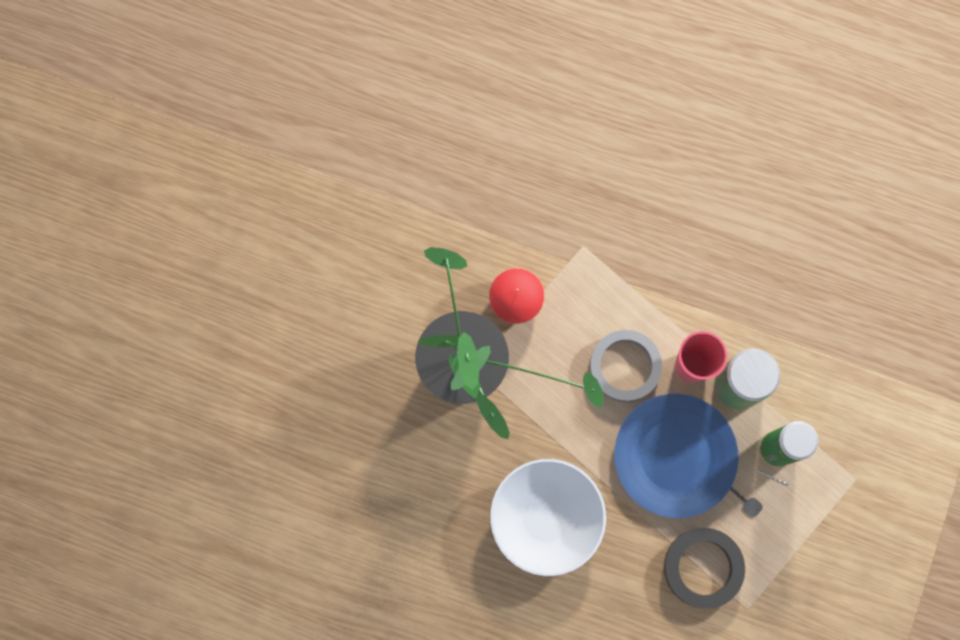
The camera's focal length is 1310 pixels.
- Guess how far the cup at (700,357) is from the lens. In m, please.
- The camera is 1.93m from the cup at (700,357).
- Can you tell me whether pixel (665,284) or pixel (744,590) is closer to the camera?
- Pixel (744,590) is closer to the camera.
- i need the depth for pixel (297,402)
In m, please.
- 1.93m or so.
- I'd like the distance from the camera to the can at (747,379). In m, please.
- Roughly 1.82m from the viewpoint.
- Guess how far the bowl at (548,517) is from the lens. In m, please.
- It's about 1.89m away.
